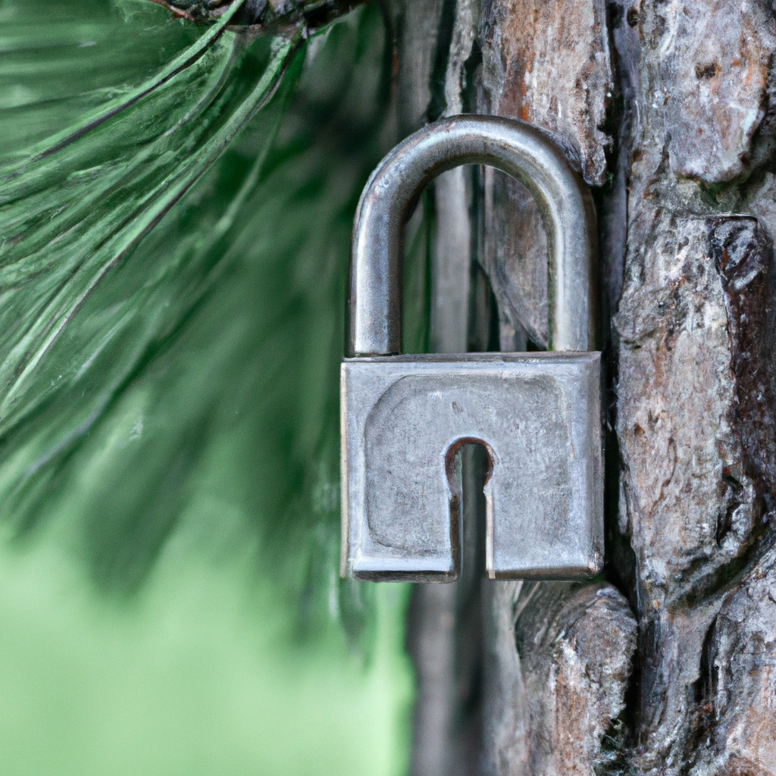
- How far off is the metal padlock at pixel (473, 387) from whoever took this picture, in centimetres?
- It's roughly 15.2 cm from the lens.
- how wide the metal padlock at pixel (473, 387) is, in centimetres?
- Close to 3.8 cm.
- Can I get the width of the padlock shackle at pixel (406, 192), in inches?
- It measures about 1.5 in.
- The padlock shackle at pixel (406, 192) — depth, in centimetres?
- Depth: 15.5 cm.
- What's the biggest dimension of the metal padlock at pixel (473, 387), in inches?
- It's about 2.7 in long.
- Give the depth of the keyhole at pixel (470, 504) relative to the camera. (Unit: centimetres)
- About 18.4 cm from the camera.
